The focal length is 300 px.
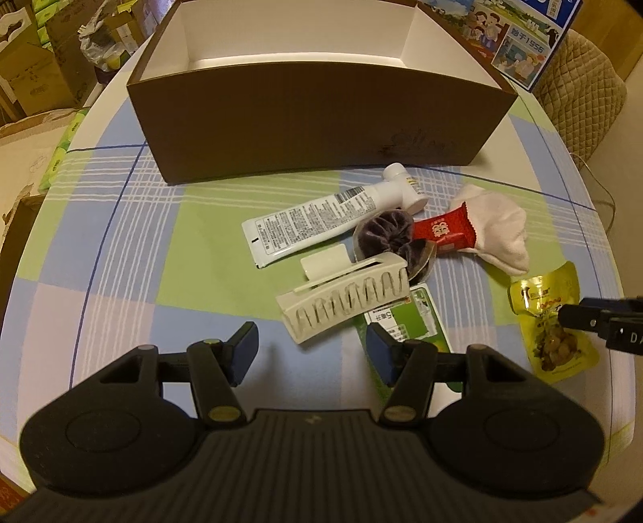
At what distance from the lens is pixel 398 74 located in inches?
7.51

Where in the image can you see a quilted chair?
[583, 89]

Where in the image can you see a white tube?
(322, 221)

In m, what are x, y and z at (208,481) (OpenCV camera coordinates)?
(-0.018, 0.040, 0.039)

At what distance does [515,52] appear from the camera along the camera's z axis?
405mm

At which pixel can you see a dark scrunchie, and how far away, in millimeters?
(384, 235), 216 millimeters

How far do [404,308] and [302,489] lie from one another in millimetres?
175

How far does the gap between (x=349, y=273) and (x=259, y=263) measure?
84mm

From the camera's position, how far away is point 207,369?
80 millimetres

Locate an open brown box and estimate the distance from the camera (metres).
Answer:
(314, 121), 0.228 metres

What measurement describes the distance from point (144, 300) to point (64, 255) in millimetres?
113

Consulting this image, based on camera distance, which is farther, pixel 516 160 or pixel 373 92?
pixel 516 160

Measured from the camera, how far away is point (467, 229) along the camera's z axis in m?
0.236

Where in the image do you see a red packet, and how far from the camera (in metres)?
(444, 233), 0.236 metres

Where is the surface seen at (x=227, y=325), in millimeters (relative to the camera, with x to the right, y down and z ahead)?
(-65, 52, 215)

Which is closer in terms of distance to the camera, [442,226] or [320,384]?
[320,384]

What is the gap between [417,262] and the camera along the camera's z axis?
0.212 meters

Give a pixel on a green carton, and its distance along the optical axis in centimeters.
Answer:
[406,322], 19.7 centimeters

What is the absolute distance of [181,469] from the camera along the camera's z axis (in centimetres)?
4.1

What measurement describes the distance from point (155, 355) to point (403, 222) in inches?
7.72

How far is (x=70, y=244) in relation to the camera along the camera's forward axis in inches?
8.84

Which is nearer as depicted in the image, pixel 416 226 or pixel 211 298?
pixel 211 298

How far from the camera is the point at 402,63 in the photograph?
402 mm
